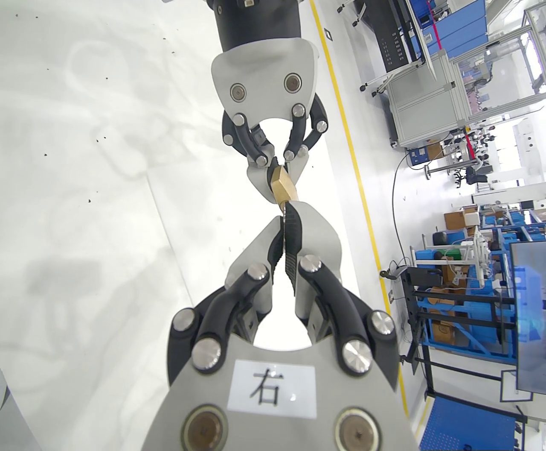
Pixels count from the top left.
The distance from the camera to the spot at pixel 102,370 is 20.7 cm.
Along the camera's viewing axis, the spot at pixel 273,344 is 34.5 cm out.
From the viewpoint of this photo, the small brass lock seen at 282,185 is 16.6 cm away.
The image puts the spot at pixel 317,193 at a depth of 46.6 cm.
